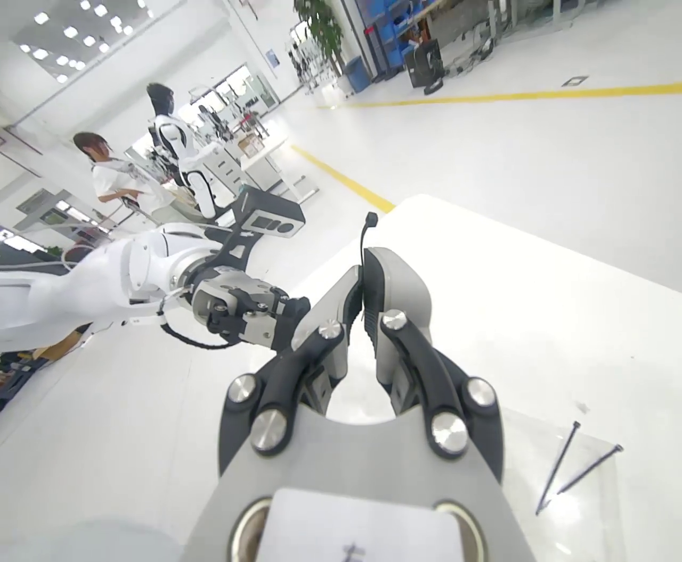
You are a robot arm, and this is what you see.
Q1. Let me know the depth of pixel (x=618, y=228). (in inches) A rough figure will do. Leave out the unit.
A1. 40

Q2. From the viewpoint of this shot, is pixel (x=347, y=265) under 14 in away? True or false?
A2. False.

Q3. What's the depth to pixel (x=490, y=263), in inches? A rough figure will do. Leave out the unit.
A3. 16

Q4. is pixel (x=248, y=75) closer than 140 in to the camera
True or false?
A4. False.

Q5. what depth is pixel (x=441, y=137) at
(in inches) A rough figure will do. Leave out the unit.
A5. 87

Q6. What distance is pixel (x=139, y=150) from the camera at, in inches? A rough figure will do. Leave out the unit.
A6. 208

Q7. distance from camera to pixel (x=462, y=336), in inches? A rough figure will do. Leave out the unit.
A7. 14

